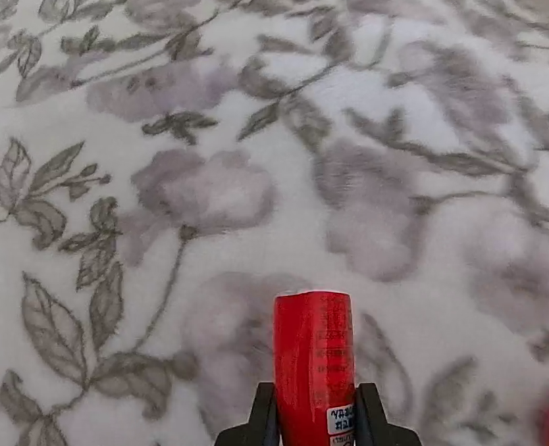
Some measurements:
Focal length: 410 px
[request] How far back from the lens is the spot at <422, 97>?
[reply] Approximately 7.8 in.
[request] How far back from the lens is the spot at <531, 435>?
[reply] Approximately 5.2 in.
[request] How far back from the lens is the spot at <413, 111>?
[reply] Approximately 7.7 in.
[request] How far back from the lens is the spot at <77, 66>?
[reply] Approximately 8.6 in.
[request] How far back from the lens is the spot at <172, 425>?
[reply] Approximately 5.4 in.
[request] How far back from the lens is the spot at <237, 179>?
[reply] Approximately 7.1 in.
